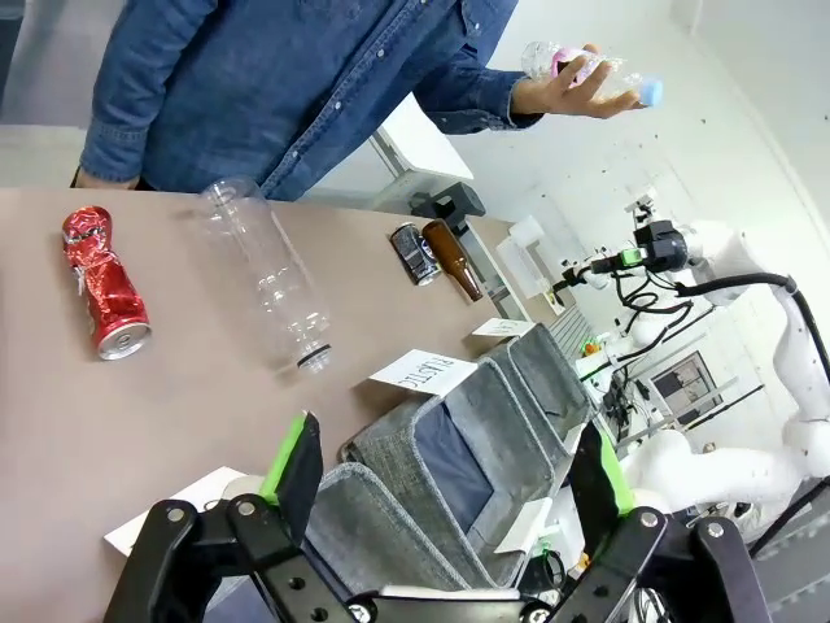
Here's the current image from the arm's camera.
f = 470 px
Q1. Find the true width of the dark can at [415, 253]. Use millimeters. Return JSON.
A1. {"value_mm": 58}

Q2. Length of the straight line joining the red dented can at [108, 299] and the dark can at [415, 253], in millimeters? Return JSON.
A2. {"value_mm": 586}

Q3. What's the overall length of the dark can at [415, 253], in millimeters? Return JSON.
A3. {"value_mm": 114}

